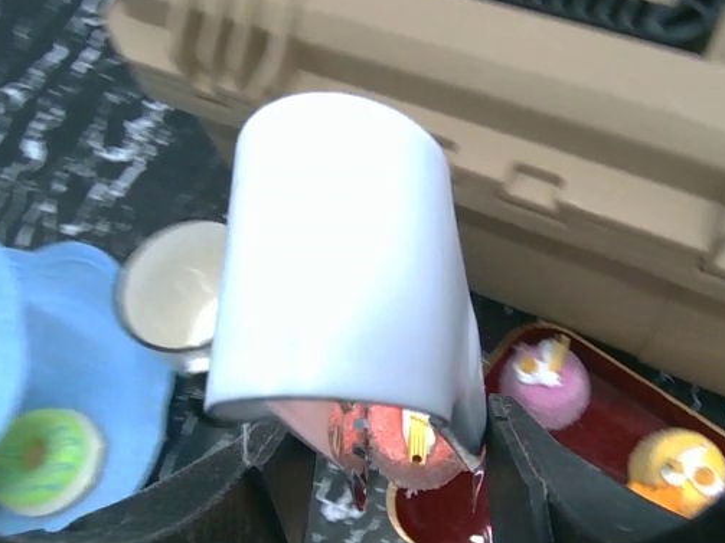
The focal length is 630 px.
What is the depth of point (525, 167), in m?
0.263
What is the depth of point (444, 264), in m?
0.110
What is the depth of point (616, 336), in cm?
39.2
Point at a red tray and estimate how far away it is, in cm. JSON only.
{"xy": [633, 409], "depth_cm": 40.1}
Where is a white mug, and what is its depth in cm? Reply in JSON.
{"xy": [166, 291], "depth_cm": 36.2}
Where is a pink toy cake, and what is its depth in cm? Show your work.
Location: (545, 378)
Edges: (514, 349), (586, 408)
Apparent span = √((586 - 514)² + (408 - 349)²) = 93 px
Physical span ≈ 5.7 cm
Distance from the camera = focal length × physical span / apparent span = 630 × 5.7 / 93 = 38.6 cm
